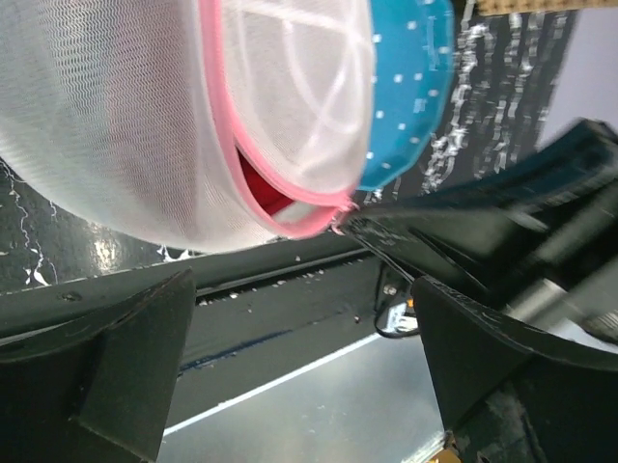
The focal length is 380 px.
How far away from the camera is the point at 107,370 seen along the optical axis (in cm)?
8.1

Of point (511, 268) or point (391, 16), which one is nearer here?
point (511, 268)

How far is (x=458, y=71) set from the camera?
412mm

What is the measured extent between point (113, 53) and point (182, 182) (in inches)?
1.67

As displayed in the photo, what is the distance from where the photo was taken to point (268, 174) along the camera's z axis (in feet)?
0.463

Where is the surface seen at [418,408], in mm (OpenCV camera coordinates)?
(201, 323, 695)

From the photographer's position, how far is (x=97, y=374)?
7.7 centimetres

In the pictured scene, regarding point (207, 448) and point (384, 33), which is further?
point (207, 448)

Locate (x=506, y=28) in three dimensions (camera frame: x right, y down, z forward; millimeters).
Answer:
(231, -244, 439)

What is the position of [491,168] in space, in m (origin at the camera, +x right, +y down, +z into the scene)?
(0.261, -0.096, 0.539)

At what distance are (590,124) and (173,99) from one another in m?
0.169

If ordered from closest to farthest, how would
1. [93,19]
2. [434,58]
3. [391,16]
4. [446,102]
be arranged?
[93,19]
[391,16]
[434,58]
[446,102]

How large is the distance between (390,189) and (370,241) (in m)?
0.226

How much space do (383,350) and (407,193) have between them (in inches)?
9.10

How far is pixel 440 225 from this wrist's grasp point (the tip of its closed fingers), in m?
0.075

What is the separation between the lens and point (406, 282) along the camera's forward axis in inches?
19.21

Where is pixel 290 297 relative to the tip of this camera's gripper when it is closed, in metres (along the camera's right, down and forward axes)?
(-0.018, 0.043, 0.224)

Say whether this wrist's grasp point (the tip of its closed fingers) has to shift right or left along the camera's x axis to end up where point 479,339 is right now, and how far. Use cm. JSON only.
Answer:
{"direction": "right", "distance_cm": 4.3}

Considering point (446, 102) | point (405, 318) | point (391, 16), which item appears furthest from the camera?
point (405, 318)

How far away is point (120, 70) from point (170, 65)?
0.016 m

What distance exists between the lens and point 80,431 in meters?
0.072

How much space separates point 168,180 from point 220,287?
0.682 ft

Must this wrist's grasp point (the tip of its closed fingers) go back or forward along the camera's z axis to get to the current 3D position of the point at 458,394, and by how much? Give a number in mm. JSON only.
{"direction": "back", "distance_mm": 55}

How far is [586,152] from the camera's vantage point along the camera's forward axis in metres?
0.150

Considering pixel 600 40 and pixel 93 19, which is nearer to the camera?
pixel 93 19

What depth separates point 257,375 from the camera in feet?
1.252

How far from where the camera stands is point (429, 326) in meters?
0.117
